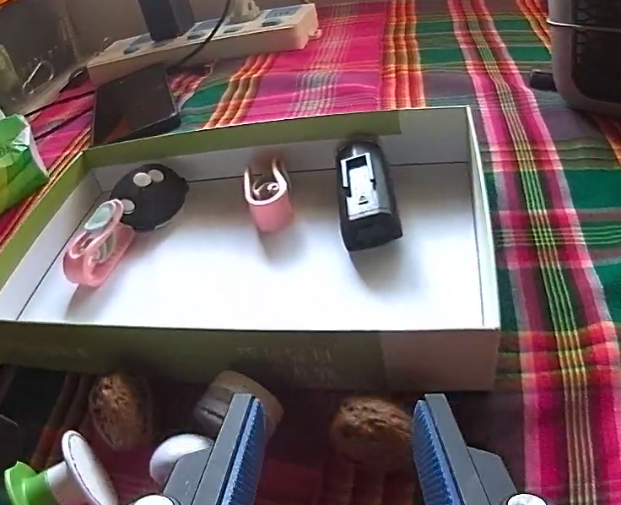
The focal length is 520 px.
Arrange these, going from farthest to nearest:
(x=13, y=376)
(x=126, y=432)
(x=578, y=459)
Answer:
(x=13, y=376)
(x=126, y=432)
(x=578, y=459)

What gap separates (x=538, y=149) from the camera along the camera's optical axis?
275 millimetres

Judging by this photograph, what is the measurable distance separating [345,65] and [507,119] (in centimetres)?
16.1

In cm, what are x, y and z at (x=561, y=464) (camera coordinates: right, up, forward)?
(8.2, -6.9, 14.6)

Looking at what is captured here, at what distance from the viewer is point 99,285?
0.840 feet

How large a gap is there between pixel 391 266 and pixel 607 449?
12.0 centimetres

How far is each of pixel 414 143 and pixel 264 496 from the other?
0.192 meters

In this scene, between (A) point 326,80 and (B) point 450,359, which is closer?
(B) point 450,359

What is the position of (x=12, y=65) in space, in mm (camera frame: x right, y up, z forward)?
(-372, 236, 540)

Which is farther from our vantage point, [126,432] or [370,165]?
[370,165]

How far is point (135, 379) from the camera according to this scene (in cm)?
18.2

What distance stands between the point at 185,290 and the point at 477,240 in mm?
138

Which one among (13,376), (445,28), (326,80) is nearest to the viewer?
(13,376)

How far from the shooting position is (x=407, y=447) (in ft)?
0.476

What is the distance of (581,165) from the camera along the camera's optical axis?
257 mm

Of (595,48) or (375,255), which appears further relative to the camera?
(595,48)

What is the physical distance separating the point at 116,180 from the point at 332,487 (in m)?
0.246

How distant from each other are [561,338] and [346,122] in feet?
0.513

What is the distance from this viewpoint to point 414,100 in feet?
1.132

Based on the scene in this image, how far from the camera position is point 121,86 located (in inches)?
18.38

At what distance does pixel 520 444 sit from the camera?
15.5 cm

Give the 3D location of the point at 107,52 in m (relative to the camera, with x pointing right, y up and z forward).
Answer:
(-0.237, 0.233, 0.541)

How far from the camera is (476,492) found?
7.8 cm
